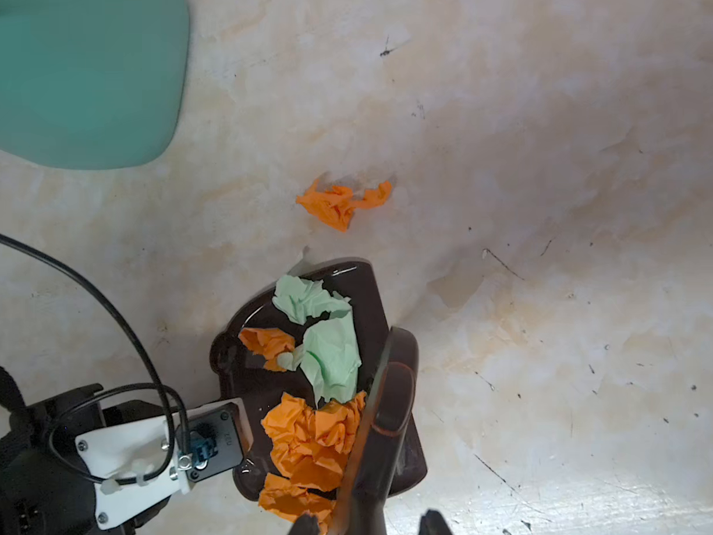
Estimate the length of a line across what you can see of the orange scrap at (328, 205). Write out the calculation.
True span ~ 6.1 cm
Edges: (301, 205), (376, 206)
Apparent span = sqrt((376 - 301)**2 + (206 - 205)**2) = 75 px
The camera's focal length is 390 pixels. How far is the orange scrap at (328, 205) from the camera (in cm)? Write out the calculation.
Distance from the camera = focal length * true span / apparent span = 390 * 6.1 / 75 = 31.7 cm
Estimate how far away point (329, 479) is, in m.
0.29
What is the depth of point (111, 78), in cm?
29.5
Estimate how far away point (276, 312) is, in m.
0.32
